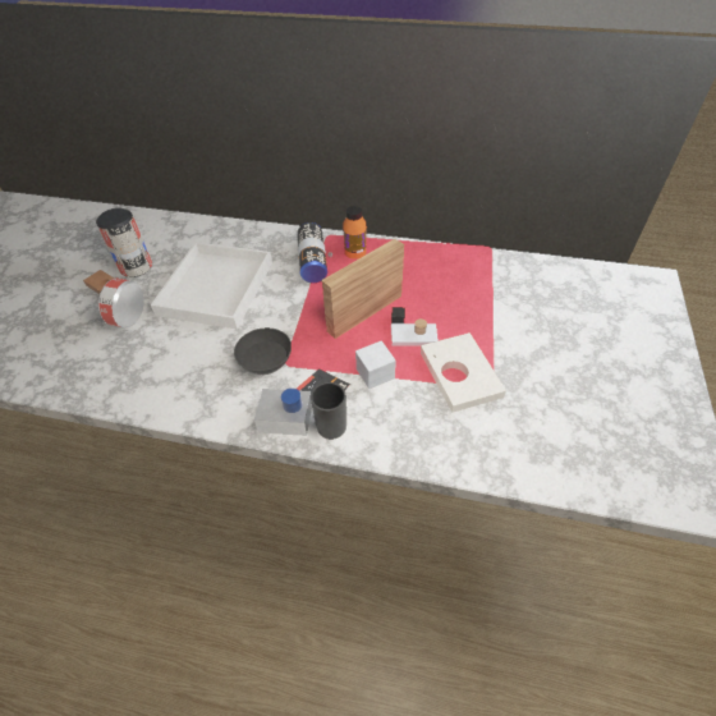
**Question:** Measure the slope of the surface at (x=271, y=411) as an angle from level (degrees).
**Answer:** 0

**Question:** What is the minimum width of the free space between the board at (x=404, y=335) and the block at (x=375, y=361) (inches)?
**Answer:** 1.4

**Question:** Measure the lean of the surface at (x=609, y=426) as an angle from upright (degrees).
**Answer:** 90

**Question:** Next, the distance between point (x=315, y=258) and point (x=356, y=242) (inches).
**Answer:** 3.9

